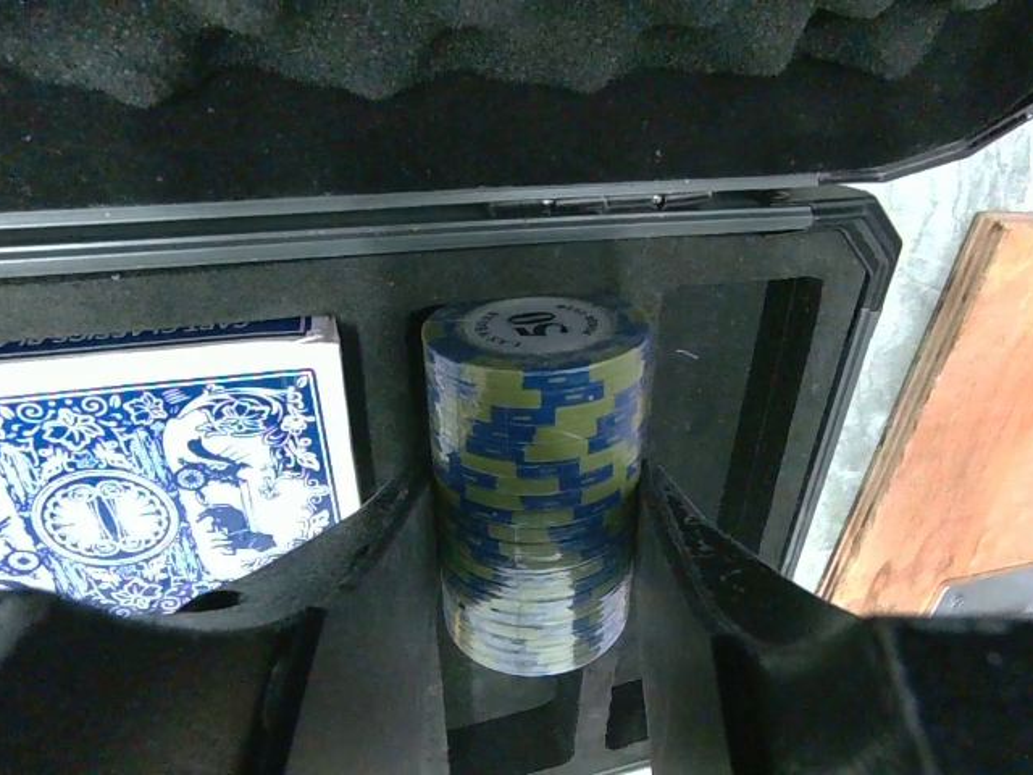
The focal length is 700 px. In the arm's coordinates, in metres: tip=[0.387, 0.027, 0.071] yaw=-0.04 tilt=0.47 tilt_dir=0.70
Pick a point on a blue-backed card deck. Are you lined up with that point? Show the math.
Blue-backed card deck: at (121, 464)
Where the gripper would land: (546, 473)
Offset right in the image ≈ -0.077 m
Offset up in the image ≈ 0.020 m
Image right, in the arm's axes = (cos(yaw), sin(yaw)) = (cos(-0.04), sin(-0.04)) = (0.999, -0.040)
Image up, in the arm's axes = (-sin(yaw), cos(yaw)) = (0.040, 0.999)
Move = offset right · image right + offset up · image up = -0.077 · (0.999, -0.040) + 0.020 · (0.040, 0.999) = (-0.076, 0.023) m
New position = tip + move = (0.387, 0.027) + (-0.076, 0.023) = (0.311, 0.050) m
Length of the move = √((-0.076)² + 0.023²) = 0.079 m
Lined up (within 0.02 m)? 0.079 ≥ 0.02, so no
